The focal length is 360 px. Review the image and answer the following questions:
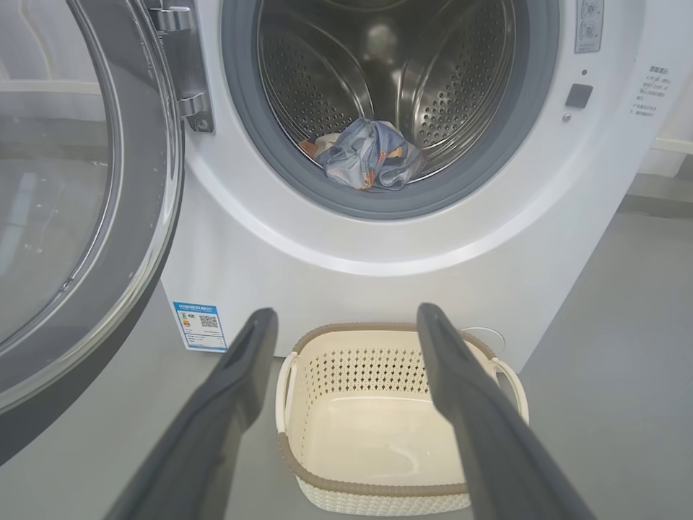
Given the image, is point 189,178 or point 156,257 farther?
point 189,178

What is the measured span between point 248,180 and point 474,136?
10.72 inches

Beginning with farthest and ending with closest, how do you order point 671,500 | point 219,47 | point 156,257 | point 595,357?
point 595,357 > point 671,500 > point 219,47 > point 156,257

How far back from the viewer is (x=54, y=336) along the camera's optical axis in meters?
0.21

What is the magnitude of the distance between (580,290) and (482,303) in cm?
43.2

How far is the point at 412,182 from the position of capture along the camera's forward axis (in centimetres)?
45.4

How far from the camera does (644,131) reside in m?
0.34

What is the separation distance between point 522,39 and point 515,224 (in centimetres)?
20.0

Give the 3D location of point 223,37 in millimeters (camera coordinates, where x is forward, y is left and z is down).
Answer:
(323, 115, -209)

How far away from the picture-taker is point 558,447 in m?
0.49

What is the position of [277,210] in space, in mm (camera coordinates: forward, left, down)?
(434, 84, -60)

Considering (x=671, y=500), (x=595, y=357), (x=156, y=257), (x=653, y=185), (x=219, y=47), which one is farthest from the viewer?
(x=653, y=185)

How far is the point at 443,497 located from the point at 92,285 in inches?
14.27

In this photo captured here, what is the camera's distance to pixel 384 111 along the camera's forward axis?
0.65 meters

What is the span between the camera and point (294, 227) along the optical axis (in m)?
0.45

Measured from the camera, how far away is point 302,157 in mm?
438

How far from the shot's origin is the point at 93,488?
44.1 cm

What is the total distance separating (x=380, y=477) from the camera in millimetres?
472

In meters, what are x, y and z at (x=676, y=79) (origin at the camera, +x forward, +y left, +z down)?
(0.308, -0.317, -0.174)

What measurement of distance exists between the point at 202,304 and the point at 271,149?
260 millimetres

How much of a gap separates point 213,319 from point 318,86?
1.409 ft

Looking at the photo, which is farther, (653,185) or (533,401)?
(653,185)

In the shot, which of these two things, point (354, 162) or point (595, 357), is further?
point (595, 357)
